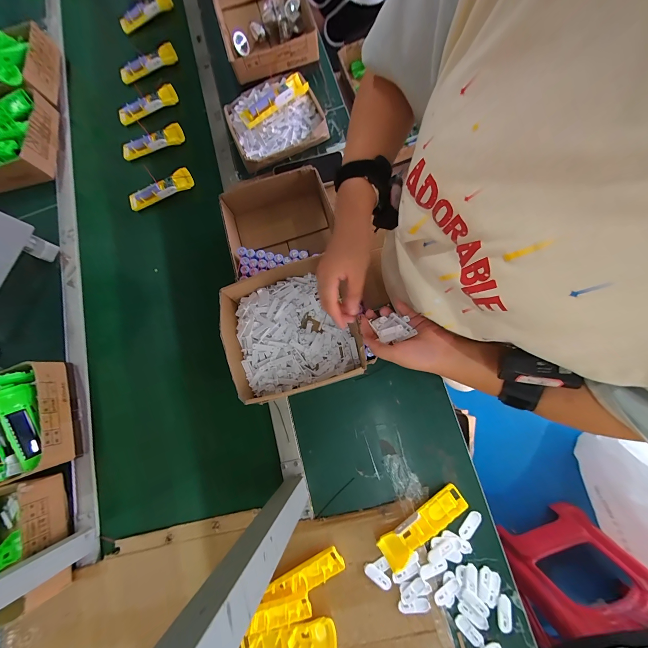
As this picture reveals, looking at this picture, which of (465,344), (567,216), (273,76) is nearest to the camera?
(567,216)

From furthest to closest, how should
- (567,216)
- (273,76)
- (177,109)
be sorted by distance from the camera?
(177,109), (273,76), (567,216)

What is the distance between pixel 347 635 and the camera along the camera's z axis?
1.491 ft

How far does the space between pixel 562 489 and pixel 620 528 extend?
6.45 inches

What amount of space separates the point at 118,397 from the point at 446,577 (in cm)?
87.4

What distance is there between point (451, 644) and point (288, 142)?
3.223 feet

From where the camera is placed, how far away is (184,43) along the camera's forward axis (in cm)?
83.6

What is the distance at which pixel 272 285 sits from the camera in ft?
1.596

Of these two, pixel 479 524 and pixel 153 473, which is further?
pixel 153 473

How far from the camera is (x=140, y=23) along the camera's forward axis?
80.9cm

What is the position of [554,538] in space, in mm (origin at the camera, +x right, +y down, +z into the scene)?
(787, 734, 945)

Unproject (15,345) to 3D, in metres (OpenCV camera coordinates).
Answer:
(-0.774, 0.055, 0.693)

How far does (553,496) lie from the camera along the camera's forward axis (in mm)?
1057

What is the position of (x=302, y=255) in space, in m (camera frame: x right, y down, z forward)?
(-0.041, -0.131, 0.528)

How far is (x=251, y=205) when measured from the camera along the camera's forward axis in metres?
0.605

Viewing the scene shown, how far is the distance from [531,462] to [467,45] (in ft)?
4.547

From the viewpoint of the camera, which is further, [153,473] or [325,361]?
[153,473]

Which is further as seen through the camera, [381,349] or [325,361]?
[325,361]

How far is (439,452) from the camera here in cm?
49.5

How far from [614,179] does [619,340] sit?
102mm

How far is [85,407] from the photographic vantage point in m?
0.613

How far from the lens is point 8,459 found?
523 millimetres

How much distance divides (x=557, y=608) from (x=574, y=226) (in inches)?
45.69
